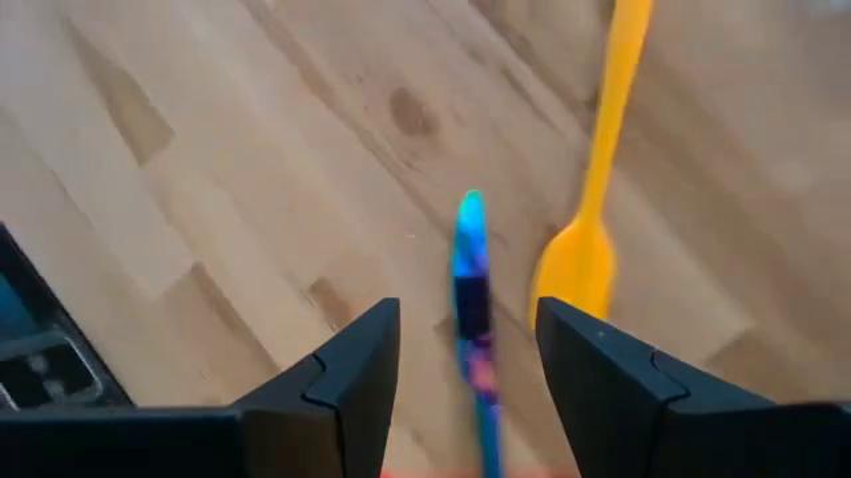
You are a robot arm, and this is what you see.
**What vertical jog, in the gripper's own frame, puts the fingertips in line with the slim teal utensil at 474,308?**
6.6 centimetres down

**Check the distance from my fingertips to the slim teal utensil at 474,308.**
13.5 centimetres

